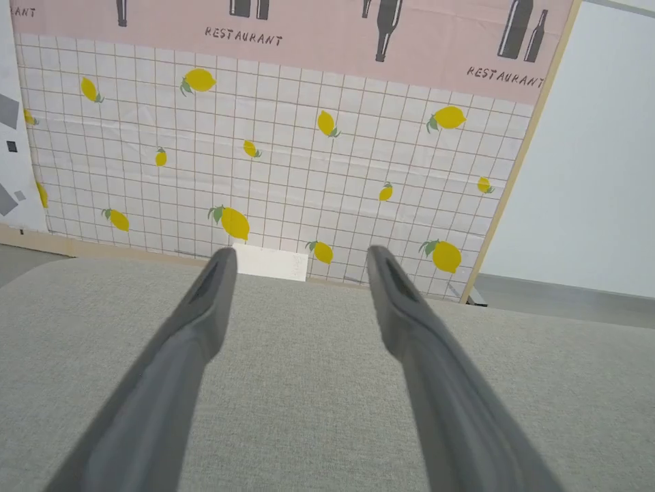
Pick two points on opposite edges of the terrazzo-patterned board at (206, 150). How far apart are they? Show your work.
Physical span ≈ 127.5 cm
Endpoints: (32, 150), (519, 150)
Apparent span = 519 − 32 = 487 px
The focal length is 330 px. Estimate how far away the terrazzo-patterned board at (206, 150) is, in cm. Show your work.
Depth = focal length × physical span ÷ apparent span = 330 × 127.5 ÷ 487 = 86.4 cm
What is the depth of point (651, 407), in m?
0.29
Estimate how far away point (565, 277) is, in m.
1.13
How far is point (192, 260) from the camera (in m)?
1.00
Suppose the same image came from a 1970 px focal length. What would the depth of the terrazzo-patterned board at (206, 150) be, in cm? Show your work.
Depth = focal length × physical span ÷ apparent span = 1970 × 127.5 ÷ 487 = 515.8 cm
